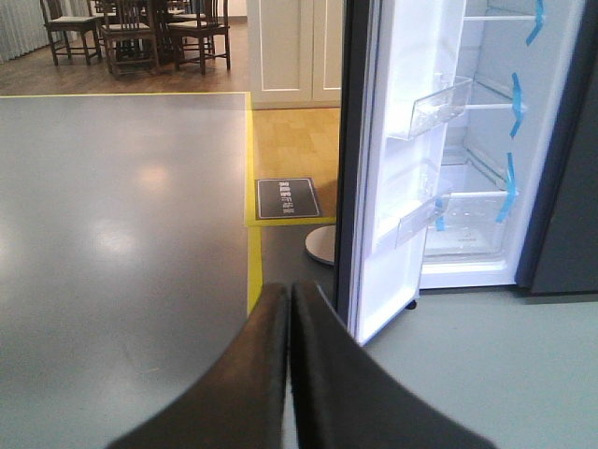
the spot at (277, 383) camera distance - 3in
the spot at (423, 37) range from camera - 40in
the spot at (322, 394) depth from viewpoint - 3in
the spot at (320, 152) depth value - 111in
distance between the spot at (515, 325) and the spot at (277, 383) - 62in
